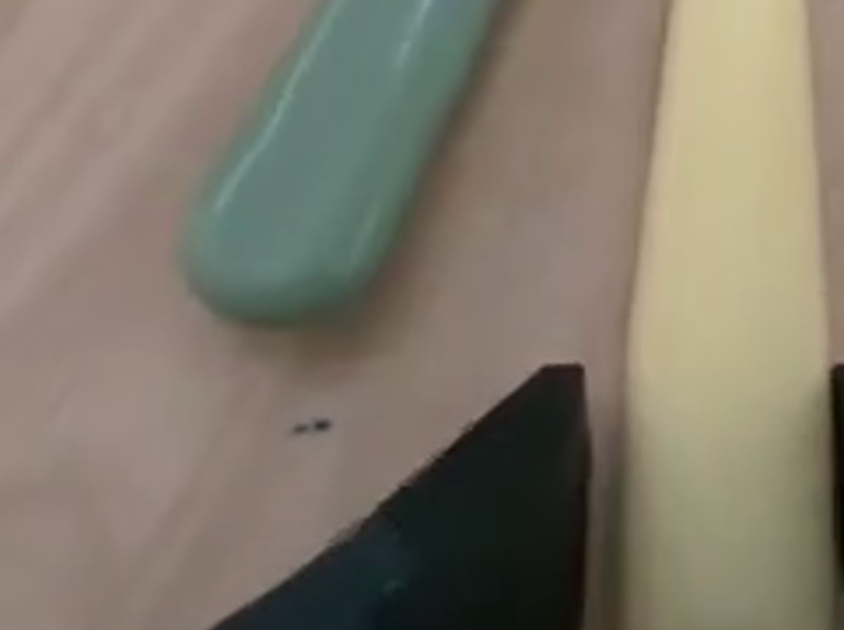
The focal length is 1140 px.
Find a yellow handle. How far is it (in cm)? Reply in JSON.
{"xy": [730, 449], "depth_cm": 10.1}
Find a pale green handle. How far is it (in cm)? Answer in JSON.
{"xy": [309, 190], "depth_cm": 10.9}
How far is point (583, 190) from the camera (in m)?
0.119
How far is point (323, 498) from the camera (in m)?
0.110
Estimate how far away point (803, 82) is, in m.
0.118
